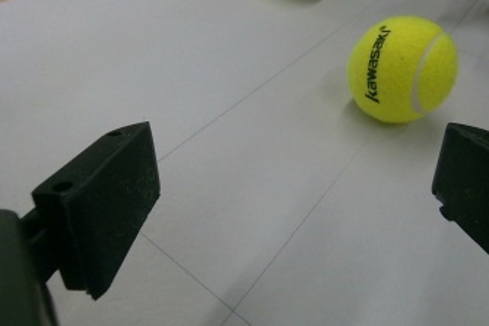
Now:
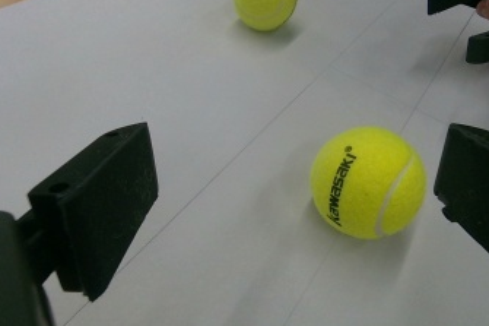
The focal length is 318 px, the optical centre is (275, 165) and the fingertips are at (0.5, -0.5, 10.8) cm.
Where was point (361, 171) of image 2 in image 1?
[396, 40]
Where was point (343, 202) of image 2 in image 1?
[381, 71]
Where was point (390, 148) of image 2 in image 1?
[422, 22]
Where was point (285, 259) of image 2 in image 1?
[323, 149]
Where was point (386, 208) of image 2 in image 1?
[421, 71]
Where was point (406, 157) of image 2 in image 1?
[437, 29]
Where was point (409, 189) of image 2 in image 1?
[442, 54]
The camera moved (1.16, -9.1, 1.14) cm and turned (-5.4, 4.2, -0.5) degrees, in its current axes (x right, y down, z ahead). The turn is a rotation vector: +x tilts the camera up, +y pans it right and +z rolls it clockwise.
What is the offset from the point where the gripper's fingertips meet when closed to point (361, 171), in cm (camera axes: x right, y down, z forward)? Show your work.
Same point in image 1: (396, 40)
Lens distortion: small
With the camera's turn undone = (396, 40) rotated by (5.4, -4.2, 0.5) degrees = (376, 9)
Shift in y = 9 - 171 = -162 px
Pixels from centre = 9 - 165 = -156 px
Depth = (focal length × move down - pixels from centre × move ahead) / shift = (318 × (-9.1) - (-156) × 1.14) / (-162) = (-2893.8 - (-177.84)) / (-162) = -2715.96 / (-162) = 16.8 cm
Right of the camera = (x - centre x) × depth / focal length = (361 - 275) × 16.8 / 318 = 4.5 cm
Down from the camera = (y - centre y) × depth / focal length = (171 - 165) × 16.8 / 318 = 0.3 cm
Offset = (right, down, depth) - fingertips = (4.5, 0.3, 16.8) - (0.5, -0.5, 10.8) = (4.0, 0.8, 6.0) cm
If I closed now, would that point be between the fingertips? no
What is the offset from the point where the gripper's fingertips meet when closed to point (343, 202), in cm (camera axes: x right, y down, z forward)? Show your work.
Same point in image 1: (381, 71)
Lens distortion: small
With the camera's turn undone = (381, 71) rotated by (5.4, -4.2, 0.5) degrees = (360, 41)
Shift in y = 41 - 202 = -161 px
Pixels from centre = 41 - 165 = -124 px
Depth = (focal length × move down - pixels from centre × move ahead) / shift = (318 × (-9.1) - (-124) × 1.14) / (-161) = (-2893.8 - (-141.36)) / (-161) = -2752.44 / (-161) = 17.1 cm
Right of the camera = (x - centre x) × depth / focal length = (343 - 275) × 17.1 / 318 = 3.7 cm
Down from the camera = (y - centre y) × depth / focal length = (202 - 165) × 17.1 / 318 = 2.0 cm
Offset = (right, down, depth) - fingertips = (3.7, 2.0, 17.1) - (0.5, -0.5, 10.8) = (3.2, 2.5, 6.3) cm
If I closed now, would that point be between the fingertips? no
